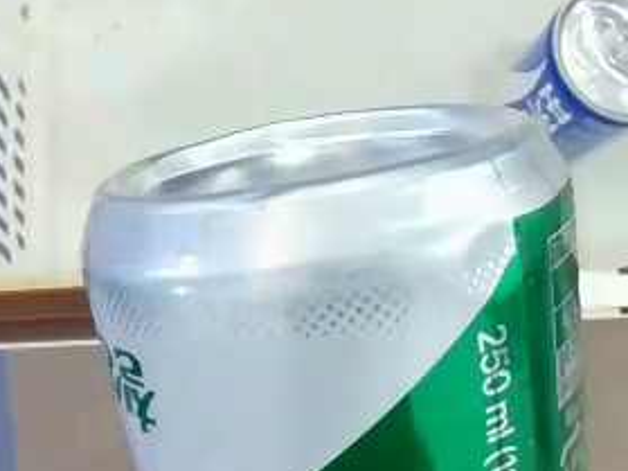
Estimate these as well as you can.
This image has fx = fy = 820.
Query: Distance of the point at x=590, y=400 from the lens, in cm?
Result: ~38 centimetres
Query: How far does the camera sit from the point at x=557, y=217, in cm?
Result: ~8 centimetres
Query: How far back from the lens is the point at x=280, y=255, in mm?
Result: ~73 millimetres
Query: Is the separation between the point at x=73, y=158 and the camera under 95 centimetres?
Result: Yes
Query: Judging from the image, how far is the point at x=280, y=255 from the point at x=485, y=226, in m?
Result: ~0.02 metres
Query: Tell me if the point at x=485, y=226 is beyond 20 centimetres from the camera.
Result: No
